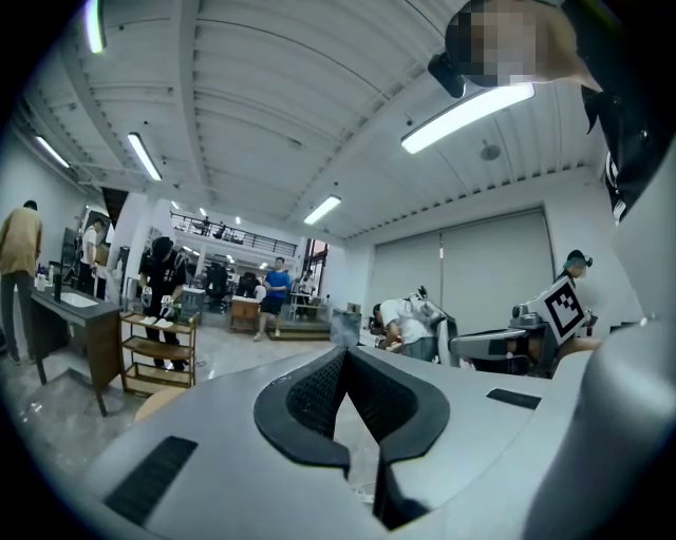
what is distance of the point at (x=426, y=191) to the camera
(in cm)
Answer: 219.5 centimetres, roughly.
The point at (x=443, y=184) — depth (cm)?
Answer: The point at (x=443, y=184) sits about 193.5 centimetres away.
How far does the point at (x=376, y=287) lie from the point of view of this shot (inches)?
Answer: 147.9 inches, roughly.
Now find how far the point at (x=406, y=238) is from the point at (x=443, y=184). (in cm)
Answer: ~153.6 centimetres
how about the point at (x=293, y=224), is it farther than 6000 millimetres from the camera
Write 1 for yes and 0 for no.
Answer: 0
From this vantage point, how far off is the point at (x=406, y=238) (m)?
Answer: Maybe 3.361 metres.
